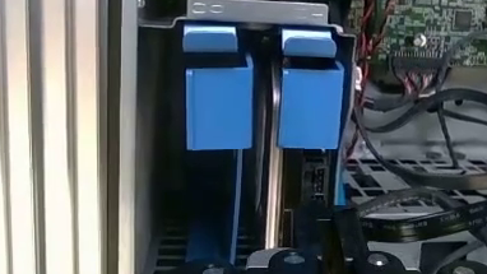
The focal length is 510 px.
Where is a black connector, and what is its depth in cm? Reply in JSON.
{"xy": [310, 184], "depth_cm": 17.3}
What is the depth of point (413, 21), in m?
0.31
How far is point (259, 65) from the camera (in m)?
0.17
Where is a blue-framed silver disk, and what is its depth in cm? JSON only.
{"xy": [310, 105], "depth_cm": 16.3}
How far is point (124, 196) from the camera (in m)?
0.15
